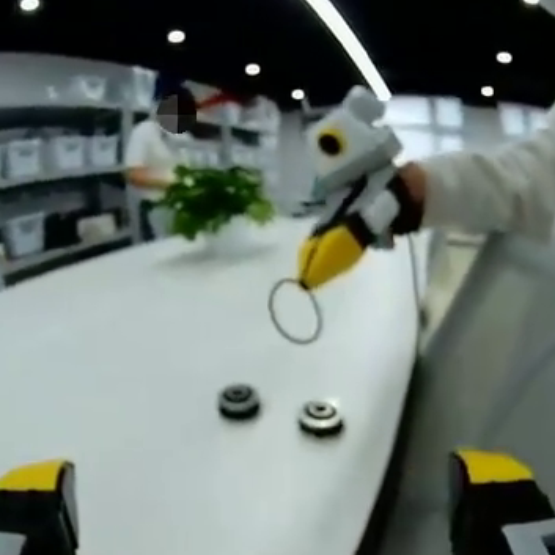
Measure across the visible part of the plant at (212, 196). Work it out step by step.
Real size: about 29.5 cm
Edge pixels: (166, 207), (261, 186)
Size in pixels = sqrt((261 - 166)^2 + (207 - 186)^2) = 97 px
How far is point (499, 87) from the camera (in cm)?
307.8
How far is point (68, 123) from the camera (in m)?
2.153
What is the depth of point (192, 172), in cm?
98.3
